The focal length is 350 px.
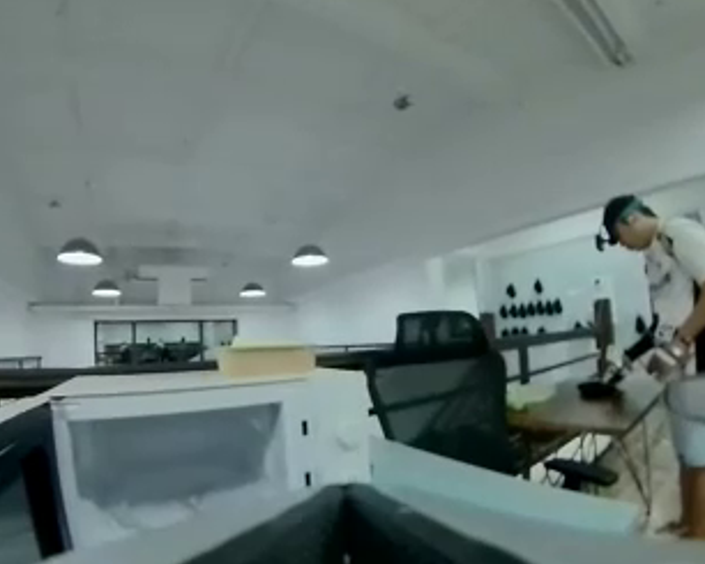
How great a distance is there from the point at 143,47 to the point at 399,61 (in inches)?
88.72

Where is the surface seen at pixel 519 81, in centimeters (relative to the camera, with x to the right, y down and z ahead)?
(179.6, -217.7, 335.5)

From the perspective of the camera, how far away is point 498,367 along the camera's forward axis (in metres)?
1.25

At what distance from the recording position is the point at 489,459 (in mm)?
1069

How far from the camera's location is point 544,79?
10.824 ft

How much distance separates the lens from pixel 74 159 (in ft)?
10.66

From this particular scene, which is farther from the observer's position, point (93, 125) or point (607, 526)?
point (93, 125)

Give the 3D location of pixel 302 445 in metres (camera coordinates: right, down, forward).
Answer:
(-0.071, 0.240, 0.472)

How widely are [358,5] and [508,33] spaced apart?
1401mm

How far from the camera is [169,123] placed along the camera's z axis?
323.2cm

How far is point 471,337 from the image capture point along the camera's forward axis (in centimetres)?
125.9

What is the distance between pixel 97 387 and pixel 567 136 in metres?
4.16

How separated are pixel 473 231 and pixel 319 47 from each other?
2.56m

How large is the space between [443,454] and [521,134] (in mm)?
3688

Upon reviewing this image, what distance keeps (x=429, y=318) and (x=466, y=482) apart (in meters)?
0.68

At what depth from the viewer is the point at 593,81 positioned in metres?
2.99

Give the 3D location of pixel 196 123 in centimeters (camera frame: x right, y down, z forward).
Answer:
(-160.9, -170.3, 334.1)

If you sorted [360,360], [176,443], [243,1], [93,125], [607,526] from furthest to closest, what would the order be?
[93,125]
[243,1]
[360,360]
[176,443]
[607,526]

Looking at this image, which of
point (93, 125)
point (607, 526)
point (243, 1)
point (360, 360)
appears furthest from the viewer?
point (93, 125)

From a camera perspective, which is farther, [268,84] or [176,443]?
[268,84]

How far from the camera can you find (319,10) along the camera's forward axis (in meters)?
2.42

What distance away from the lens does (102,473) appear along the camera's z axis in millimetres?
524
